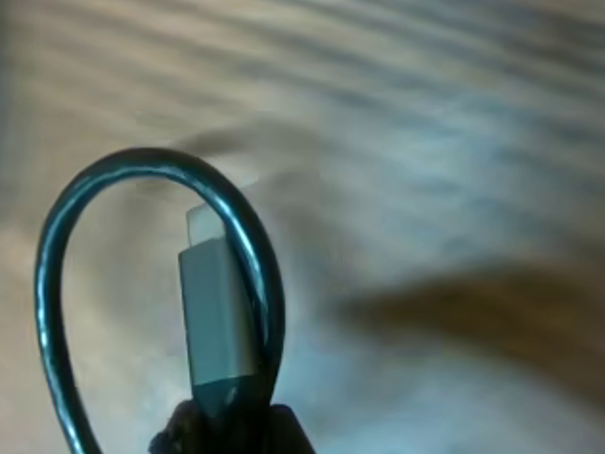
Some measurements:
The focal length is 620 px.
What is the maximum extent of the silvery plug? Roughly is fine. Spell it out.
three centimetres
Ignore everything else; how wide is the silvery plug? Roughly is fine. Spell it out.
one centimetre
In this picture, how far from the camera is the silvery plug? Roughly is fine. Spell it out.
nine centimetres
